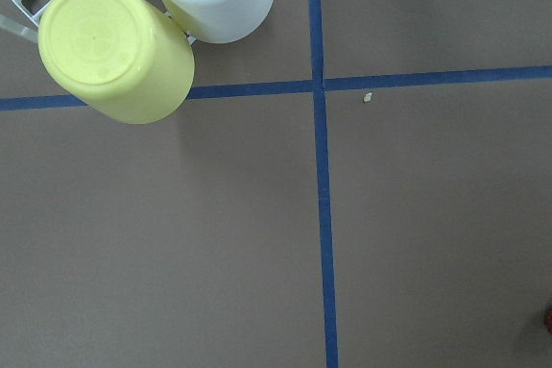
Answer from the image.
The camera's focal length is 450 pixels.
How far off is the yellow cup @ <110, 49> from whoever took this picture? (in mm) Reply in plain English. Along the camera's viewing axis, the yellow cup @ <110, 49> is 213 millimetres out.
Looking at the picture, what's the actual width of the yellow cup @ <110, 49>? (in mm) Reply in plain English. The yellow cup @ <110, 49> measures 57 millimetres across.
